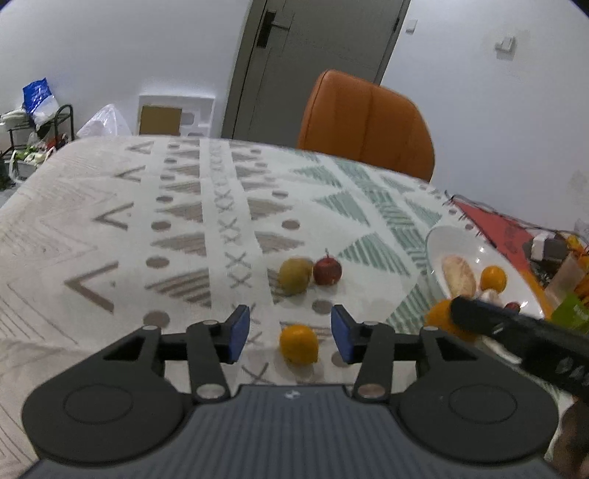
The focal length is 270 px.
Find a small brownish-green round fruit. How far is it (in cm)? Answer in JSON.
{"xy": [295, 272], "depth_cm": 20.8}
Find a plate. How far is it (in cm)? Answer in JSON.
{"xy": [444, 240], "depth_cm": 30.0}
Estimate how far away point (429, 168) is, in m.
0.759
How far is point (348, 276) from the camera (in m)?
0.245
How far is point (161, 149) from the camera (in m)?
0.342
